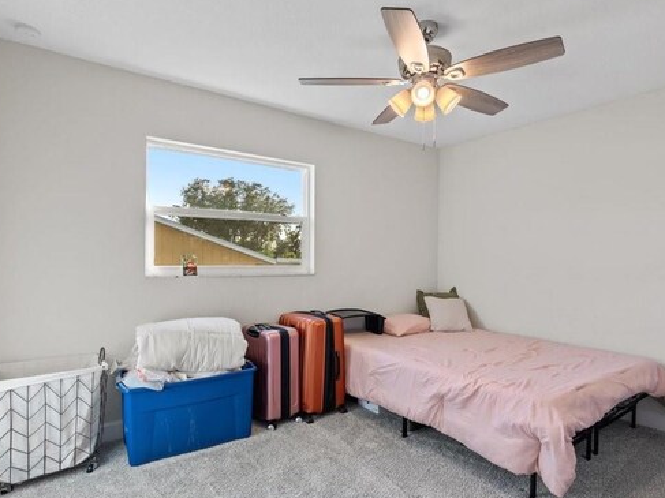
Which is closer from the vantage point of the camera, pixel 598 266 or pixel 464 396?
pixel 464 396

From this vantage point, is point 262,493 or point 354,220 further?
point 354,220

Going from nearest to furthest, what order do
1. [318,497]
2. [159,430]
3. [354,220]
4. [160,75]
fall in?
[318,497]
[159,430]
[160,75]
[354,220]

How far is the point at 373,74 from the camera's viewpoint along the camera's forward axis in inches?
109

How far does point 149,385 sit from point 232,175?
175 cm

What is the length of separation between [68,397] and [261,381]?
1.17 metres

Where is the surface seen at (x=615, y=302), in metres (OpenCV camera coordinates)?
(2.23, 0.42, 3.06)

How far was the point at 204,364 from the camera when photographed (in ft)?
8.51

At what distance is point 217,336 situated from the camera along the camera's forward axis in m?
2.66

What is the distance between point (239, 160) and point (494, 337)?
2716 mm

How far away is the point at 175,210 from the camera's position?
123 inches

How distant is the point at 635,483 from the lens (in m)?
2.13

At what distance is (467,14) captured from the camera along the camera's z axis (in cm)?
209

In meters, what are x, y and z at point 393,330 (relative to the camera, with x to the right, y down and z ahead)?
(0.56, 0.74, 3.58)

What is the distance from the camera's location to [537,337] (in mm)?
3562

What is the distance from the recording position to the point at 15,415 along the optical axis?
2.19 metres

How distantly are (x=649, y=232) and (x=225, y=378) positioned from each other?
10.5 ft

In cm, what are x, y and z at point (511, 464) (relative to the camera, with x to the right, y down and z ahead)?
(90, 108, 195)

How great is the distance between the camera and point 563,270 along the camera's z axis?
3412 mm

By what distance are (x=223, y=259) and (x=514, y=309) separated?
270cm

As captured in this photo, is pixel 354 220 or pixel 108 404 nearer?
pixel 108 404

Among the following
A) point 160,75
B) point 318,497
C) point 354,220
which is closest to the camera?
point 318,497

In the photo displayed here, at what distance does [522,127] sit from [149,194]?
10.8ft
